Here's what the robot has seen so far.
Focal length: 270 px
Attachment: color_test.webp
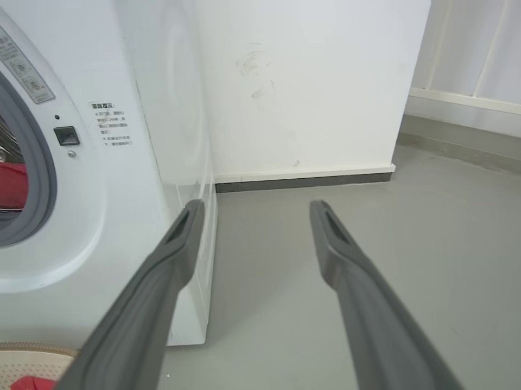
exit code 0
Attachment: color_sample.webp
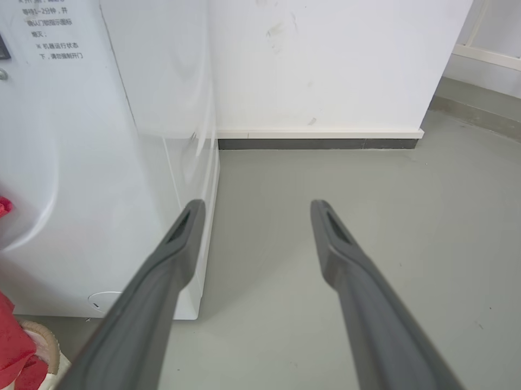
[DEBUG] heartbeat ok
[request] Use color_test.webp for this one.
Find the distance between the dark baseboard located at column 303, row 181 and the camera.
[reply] 105.3 cm
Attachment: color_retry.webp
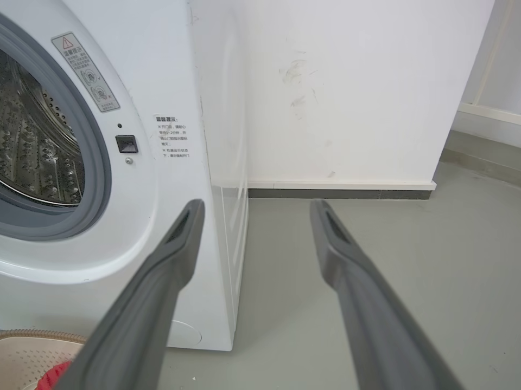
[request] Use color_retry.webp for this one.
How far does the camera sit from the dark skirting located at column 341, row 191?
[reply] 102.5 cm
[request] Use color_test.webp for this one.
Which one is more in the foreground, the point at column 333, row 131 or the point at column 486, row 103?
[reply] the point at column 333, row 131
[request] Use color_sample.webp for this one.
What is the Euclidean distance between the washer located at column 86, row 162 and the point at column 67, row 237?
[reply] 13.0 cm
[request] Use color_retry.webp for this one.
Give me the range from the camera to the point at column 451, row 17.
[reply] 69.8 cm
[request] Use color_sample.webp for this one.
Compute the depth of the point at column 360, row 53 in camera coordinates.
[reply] 73.9 cm
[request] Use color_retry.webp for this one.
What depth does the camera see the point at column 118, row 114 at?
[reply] 29.6 cm
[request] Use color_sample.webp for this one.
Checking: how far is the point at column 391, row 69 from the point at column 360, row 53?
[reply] 10.6 cm
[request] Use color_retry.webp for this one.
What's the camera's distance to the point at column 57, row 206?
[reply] 48.0 cm
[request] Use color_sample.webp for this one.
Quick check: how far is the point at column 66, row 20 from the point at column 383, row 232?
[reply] 71.2 cm
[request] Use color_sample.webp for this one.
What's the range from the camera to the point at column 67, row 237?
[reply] 31.1 cm
